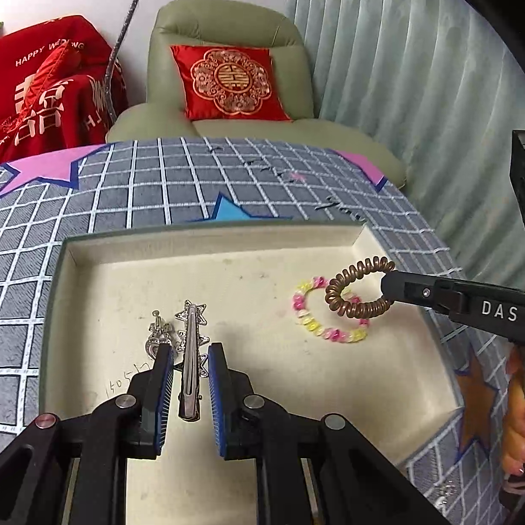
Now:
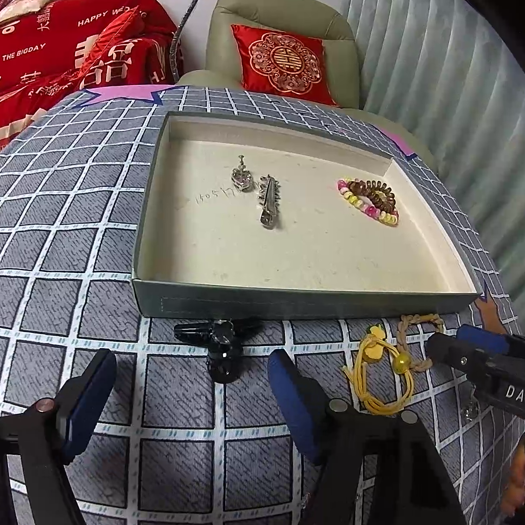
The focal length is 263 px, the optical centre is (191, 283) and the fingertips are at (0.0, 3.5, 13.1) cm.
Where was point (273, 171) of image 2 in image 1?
[206, 299]
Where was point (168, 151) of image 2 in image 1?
[74, 291]
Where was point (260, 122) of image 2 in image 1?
[183, 227]
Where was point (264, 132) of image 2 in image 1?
[194, 237]
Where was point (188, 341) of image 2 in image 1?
out of view
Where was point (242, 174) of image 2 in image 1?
[159, 339]
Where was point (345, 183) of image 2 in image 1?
[303, 300]
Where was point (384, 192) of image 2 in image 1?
[352, 284]
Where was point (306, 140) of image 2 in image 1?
[252, 235]
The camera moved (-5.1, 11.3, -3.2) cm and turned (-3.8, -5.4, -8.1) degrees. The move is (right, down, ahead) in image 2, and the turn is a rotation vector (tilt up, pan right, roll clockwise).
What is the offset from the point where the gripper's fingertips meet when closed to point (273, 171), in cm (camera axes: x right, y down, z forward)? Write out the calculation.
Match in image 1: (206, 299)
Lens distortion: too large to triangulate
Depth ~ 22.4 cm
Right of the camera ~ 7.7 cm
Down from the camera ~ -10.7 cm
From the fingertips = (right, down, depth) - fingertips = (7.7, -10.7, 22.4) - (0.0, 3.5, 13.1) = (7.7, -14.2, 9.3) cm
Between the fingers? no
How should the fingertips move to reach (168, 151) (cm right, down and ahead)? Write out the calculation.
Match in image 1: (74, 291)
Lens distortion: too large to triangulate
Depth ~ 22.5 cm
Right of the camera ~ -2.2 cm
Down from the camera ~ -12.5 cm
From the fingertips = (right, down, depth) - fingertips = (-2.2, -12.5, 22.5) - (0.0, 3.5, 13.1) = (-2.2, -16.0, 9.4) cm
Between the fingers? no
